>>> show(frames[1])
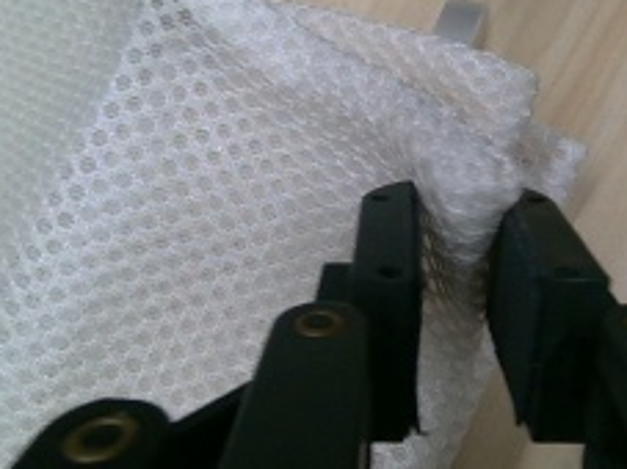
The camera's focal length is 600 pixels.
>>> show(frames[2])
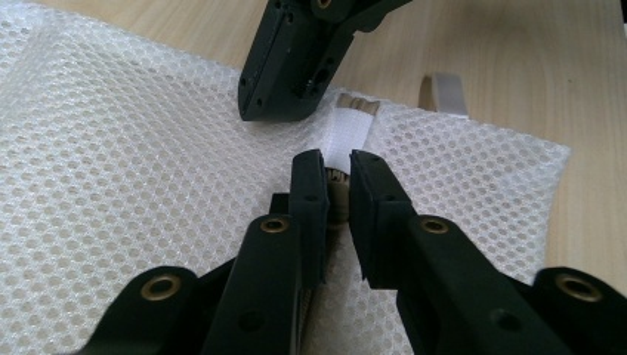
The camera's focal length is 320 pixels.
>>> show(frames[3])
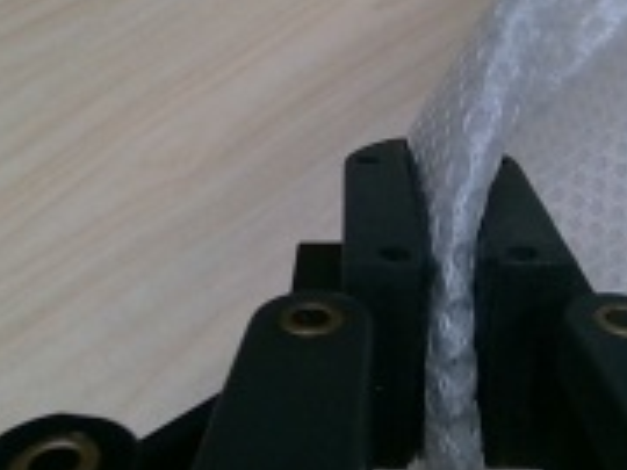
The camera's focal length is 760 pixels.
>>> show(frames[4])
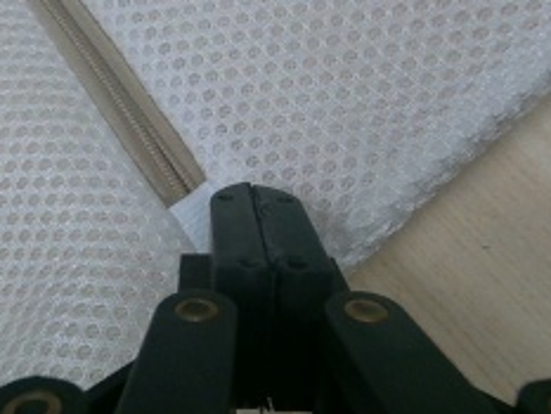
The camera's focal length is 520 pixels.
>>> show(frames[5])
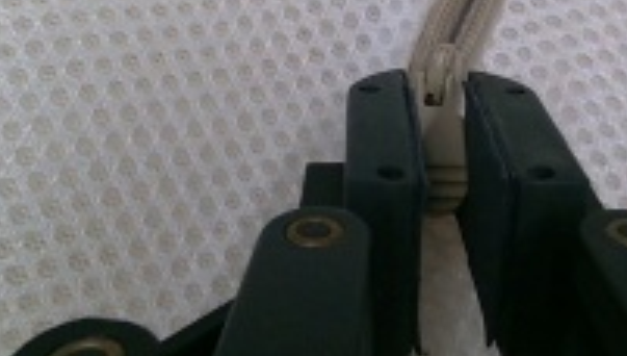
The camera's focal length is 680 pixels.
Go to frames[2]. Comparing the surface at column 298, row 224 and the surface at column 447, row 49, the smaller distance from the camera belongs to the surface at column 298, row 224.
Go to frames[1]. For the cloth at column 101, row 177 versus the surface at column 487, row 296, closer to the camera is the surface at column 487, row 296.
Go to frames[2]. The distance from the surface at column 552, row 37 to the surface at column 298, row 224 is 0.183 metres.
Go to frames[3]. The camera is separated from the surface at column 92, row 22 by 0.245 metres.
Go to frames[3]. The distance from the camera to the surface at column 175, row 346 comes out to 0.202 metres.
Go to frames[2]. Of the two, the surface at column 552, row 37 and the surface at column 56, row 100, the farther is the surface at column 552, row 37.
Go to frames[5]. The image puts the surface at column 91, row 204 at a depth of 0.118 metres.
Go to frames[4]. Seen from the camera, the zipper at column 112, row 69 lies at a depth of 0.121 metres.
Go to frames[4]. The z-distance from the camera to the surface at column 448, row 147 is 0.109 metres.
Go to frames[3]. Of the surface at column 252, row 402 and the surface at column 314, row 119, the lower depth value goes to the surface at column 252, row 402.
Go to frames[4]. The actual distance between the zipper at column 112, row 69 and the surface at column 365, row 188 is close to 0.066 metres.
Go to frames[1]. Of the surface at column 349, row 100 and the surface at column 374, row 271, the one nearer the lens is the surface at column 374, row 271.
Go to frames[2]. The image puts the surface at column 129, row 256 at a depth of 0.098 metres.
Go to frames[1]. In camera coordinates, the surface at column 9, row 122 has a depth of 0.167 metres.
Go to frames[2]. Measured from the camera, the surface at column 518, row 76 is 0.152 metres away.
